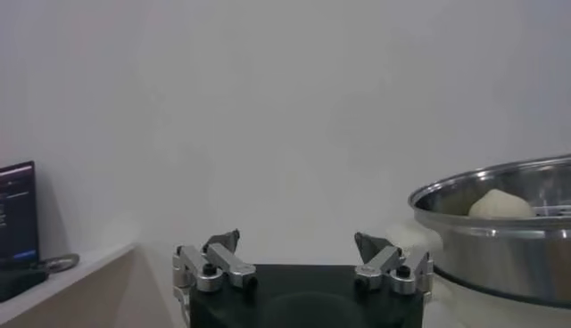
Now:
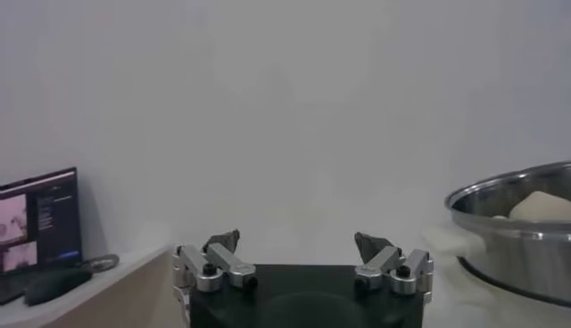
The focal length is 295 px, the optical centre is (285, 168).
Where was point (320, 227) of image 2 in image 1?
[291, 224]
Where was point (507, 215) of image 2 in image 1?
[466, 212]
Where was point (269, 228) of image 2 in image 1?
[240, 225]
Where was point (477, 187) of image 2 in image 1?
[439, 186]
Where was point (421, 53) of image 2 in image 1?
[392, 54]
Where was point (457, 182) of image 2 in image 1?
[424, 180]
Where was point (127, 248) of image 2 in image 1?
[89, 247]
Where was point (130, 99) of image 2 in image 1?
[94, 90]
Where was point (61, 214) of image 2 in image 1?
[15, 211]
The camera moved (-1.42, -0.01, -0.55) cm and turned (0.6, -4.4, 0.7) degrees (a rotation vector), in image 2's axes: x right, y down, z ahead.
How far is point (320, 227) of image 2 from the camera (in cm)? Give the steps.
Match in image 1: (291, 224)
Lens distortion: small
With the camera's turn undone = (291, 224) rotated by (-0.6, 4.4, -0.7) degrees = (314, 227)
Shift in x = 314 - 320 = -6 px, too small to triangulate
Depth by eye: about 71.4 cm
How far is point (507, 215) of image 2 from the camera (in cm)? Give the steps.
Match in image 1: (466, 212)
Lens distortion: small
With the camera's turn undone = (466, 212) rotated by (-0.6, 4.4, -0.7) degrees = (500, 215)
Shift in x = 500 - 507 = -7 px, too small to triangulate
Depth by eye: about 42.7 cm
